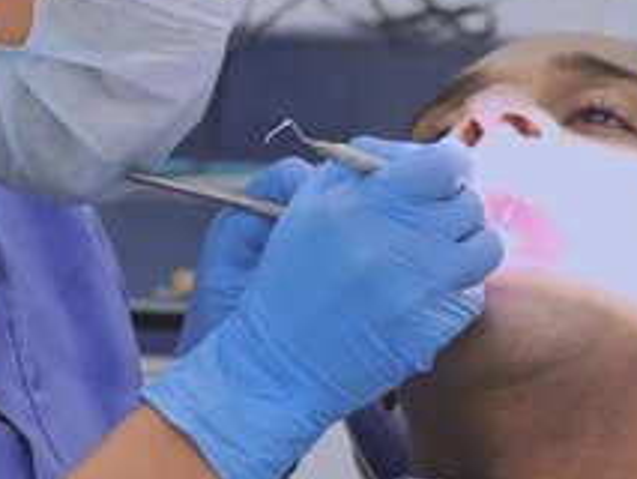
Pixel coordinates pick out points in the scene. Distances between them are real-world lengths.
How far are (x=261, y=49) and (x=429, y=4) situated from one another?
19cm

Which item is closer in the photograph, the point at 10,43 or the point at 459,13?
the point at 10,43

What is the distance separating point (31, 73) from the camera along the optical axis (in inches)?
56.6

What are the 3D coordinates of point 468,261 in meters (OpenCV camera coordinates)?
(0.08, 0.01, 1.44)

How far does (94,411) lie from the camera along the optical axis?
1654 mm

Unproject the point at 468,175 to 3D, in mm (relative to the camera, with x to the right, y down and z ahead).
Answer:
(84, -36, 1469)

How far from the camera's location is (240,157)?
9.11ft

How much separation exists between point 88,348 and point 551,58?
1.17ft

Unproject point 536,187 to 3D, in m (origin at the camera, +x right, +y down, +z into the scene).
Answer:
(0.14, -0.03, 1.63)

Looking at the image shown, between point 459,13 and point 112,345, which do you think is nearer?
point 112,345

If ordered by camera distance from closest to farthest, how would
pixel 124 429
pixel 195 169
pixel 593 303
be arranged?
1. pixel 124 429
2. pixel 593 303
3. pixel 195 169

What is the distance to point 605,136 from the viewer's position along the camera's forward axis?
167cm

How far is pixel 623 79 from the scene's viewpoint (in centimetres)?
169

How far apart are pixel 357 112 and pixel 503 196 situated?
1134 millimetres

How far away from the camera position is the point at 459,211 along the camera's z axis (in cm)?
144

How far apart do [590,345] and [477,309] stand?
0.42 ft

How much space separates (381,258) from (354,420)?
404 mm

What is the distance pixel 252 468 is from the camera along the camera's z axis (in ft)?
4.40

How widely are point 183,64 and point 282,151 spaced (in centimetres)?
130

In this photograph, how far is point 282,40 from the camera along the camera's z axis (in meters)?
2.74

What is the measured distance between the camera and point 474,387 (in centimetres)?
160

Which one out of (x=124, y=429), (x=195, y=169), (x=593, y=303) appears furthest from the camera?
(x=195, y=169)

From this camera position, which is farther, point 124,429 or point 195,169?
point 195,169
